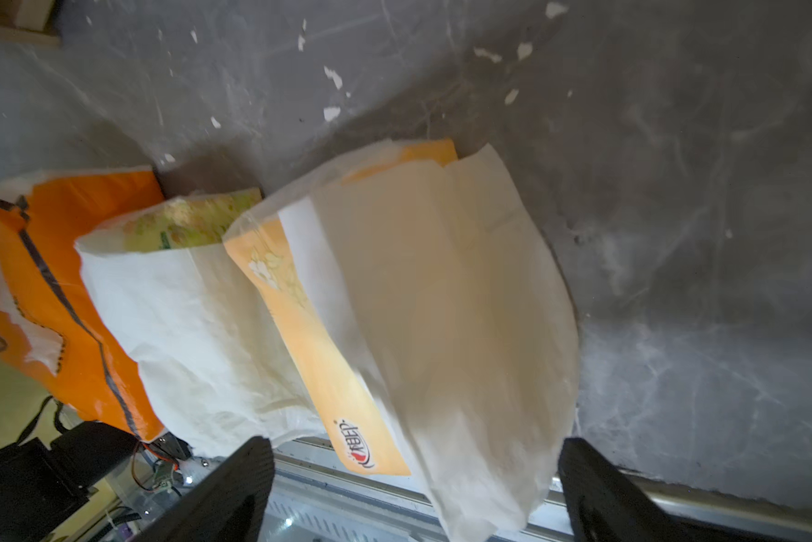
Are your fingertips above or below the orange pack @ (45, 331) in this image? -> Below.
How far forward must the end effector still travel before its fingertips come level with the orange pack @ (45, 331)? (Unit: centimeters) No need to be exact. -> 9 cm.
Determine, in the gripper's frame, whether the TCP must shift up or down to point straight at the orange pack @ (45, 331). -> Down.
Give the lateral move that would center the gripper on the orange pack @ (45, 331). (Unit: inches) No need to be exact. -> Left by 9 in.
